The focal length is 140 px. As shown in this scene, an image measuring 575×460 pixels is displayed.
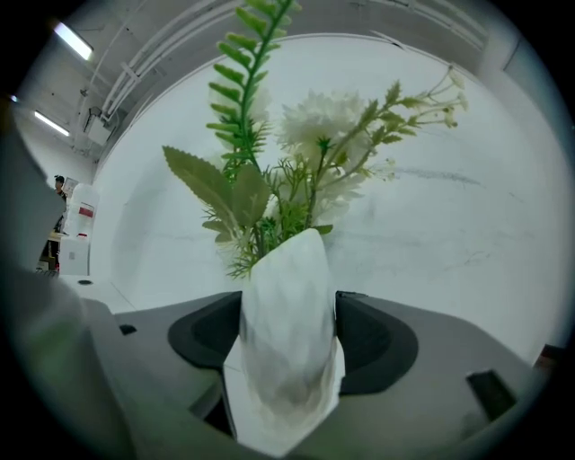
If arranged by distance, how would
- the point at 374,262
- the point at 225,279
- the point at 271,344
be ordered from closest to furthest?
the point at 271,344, the point at 374,262, the point at 225,279

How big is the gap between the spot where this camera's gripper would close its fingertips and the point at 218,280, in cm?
12.8

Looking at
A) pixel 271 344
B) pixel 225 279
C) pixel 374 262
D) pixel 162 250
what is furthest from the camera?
pixel 162 250

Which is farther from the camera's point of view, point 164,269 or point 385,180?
point 164,269

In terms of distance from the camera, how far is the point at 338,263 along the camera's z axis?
0.159 metres

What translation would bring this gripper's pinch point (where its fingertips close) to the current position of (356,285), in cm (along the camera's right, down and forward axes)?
(9.0, 1.7, 4.2)

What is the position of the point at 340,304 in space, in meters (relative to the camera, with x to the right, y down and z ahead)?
(0.031, 0.046, 0.072)

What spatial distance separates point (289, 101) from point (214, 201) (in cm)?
33.5

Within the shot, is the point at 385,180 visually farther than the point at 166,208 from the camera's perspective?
No

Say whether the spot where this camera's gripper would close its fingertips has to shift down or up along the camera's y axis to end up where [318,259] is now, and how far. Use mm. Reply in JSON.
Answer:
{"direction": "up", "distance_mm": 35}

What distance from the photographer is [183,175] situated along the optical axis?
56mm

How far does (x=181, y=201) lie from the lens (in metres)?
0.243

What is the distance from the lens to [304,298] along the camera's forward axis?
6.6 cm

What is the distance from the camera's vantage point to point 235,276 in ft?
0.565

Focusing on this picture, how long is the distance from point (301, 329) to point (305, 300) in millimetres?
17

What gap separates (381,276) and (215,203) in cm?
18.8

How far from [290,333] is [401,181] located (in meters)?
0.236

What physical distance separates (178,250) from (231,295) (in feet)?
0.722

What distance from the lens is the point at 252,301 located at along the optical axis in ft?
0.233

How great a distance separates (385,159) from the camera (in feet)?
0.578

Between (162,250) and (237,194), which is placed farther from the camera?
(162,250)

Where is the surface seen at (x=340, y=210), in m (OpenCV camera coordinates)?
(0.069, -0.023, 0.173)

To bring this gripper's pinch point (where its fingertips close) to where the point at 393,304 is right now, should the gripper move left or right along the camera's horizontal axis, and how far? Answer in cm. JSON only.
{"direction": "right", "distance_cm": 5.8}

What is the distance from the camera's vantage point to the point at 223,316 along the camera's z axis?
0.061 m

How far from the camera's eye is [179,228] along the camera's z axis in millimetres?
225

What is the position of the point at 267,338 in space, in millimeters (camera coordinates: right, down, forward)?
(-12, 62, 64)

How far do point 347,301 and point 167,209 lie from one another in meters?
0.370
